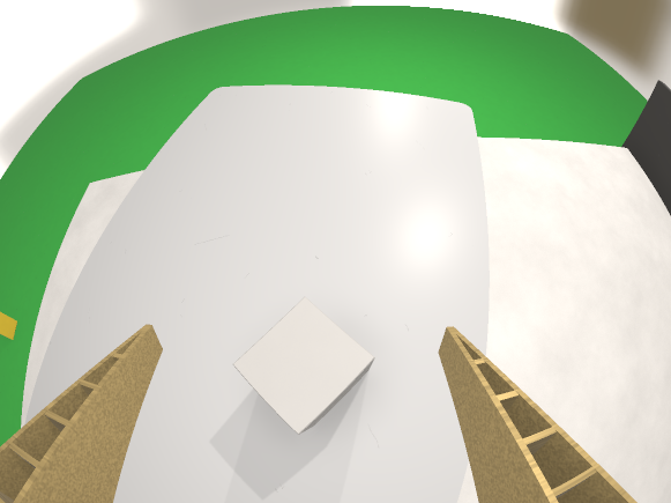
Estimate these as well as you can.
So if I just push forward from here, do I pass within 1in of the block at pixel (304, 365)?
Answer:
no
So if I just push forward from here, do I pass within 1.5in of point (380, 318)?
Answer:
no
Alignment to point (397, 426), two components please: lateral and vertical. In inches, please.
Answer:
right 2.4in, down 4.8in
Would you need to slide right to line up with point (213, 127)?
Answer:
no
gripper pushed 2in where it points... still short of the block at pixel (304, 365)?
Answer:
no
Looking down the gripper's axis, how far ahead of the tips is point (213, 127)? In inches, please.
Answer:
13.4in
